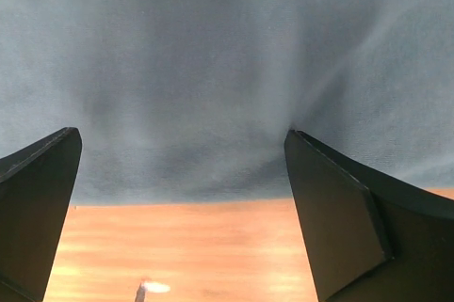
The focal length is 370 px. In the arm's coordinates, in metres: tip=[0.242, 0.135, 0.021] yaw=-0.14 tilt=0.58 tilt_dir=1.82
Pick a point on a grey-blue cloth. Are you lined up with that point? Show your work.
Grey-blue cloth: pixel (180, 16)
Spot straight below the gripper: (187, 128)
Offset right in the picture ≈ -0.004 m
Offset up in the picture ≈ 0.048 m
Picture right, in the arm's axes = (cos(yaw), sin(yaw)) = (cos(-0.14), sin(-0.14)) = (0.990, -0.140)
Picture up, in the arm's axes = (-sin(yaw), cos(yaw)) = (0.140, 0.990)
Move = offset right × picture right + offset up × picture up = -0.004 × (0.990, -0.140) + 0.048 × (0.140, 0.990) = (0.003, 0.048) m
Target = tip + move = (0.242, 0.135) + (0.003, 0.048) = (0.245, 0.183) m
Length of the move = √(0.003² + 0.048²) = 0.048 m
Lined up (within 0.02 m)? 0.048 ≥ 0.02, so no
